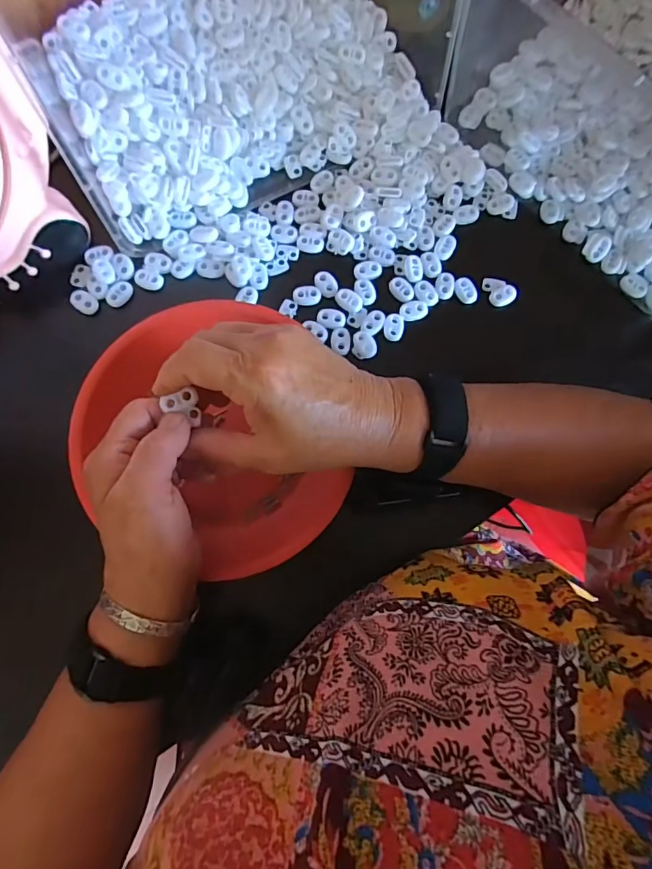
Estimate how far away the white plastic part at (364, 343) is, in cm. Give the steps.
Endpoints: (364, 330), (364, 360)
Real span ≈ 2.3 cm
Apparent span = 360 - 330 = 30 px
Focal length ≈ 480 px
Depth = focal length · real span / apparent span = 480 · 2.3 / 30 = 36.8 cm
